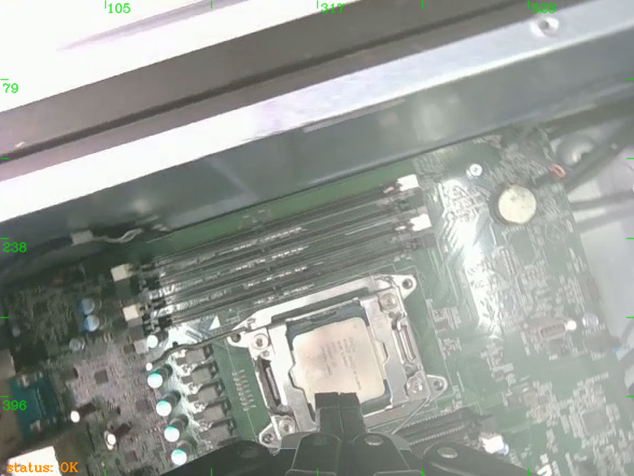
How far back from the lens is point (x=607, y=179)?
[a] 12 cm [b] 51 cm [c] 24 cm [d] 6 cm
c
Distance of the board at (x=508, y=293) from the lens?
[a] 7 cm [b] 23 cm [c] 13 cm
b
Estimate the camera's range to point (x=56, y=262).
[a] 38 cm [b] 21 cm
b
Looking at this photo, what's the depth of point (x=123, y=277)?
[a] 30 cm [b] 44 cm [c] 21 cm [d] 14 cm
c
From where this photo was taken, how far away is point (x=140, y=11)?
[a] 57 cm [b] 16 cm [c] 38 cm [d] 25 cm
d
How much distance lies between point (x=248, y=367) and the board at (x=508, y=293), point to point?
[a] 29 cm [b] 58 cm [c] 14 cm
c
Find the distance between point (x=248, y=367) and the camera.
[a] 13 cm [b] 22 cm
b
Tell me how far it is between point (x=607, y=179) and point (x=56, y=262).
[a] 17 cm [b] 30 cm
b
